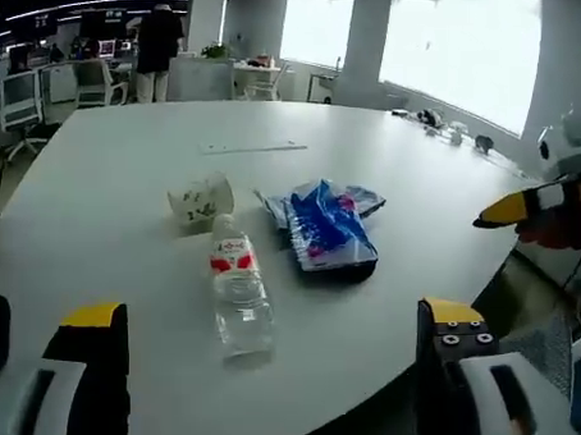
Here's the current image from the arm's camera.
Question: Tell me the distance from the camera to the white paper cup located at column 205, row 198.
[A] 366 millimeters [B] 120 millimeters [C] 639 millimeters [D] 209 millimeters
Answer: [A] 366 millimeters

Question: Across, is the white paper cup located at column 205, row 198 bigger than 30 millimeters?
[A] No [B] Yes
Answer: [B] Yes

Question: How long does the white paper cup located at column 205, row 198 measure from end to end?
[A] 87 millimeters [B] 132 millimeters
Answer: [A] 87 millimeters

